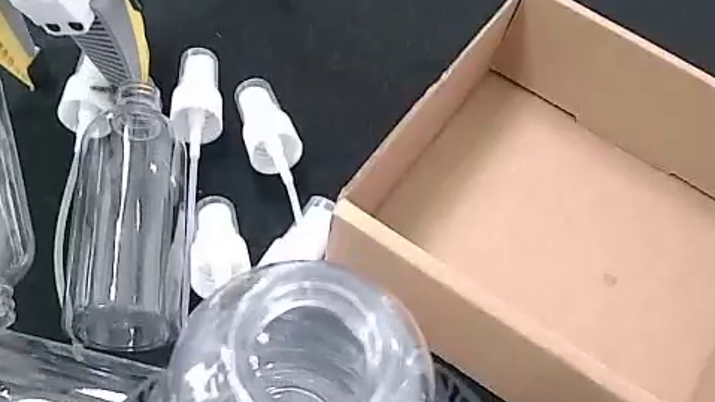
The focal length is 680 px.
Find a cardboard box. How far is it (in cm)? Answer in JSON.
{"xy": [582, 215], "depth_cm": 29.6}
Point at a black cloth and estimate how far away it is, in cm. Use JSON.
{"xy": [347, 14], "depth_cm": 32.5}
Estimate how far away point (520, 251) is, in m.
0.287
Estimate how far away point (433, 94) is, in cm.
25.7
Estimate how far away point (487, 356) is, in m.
0.245
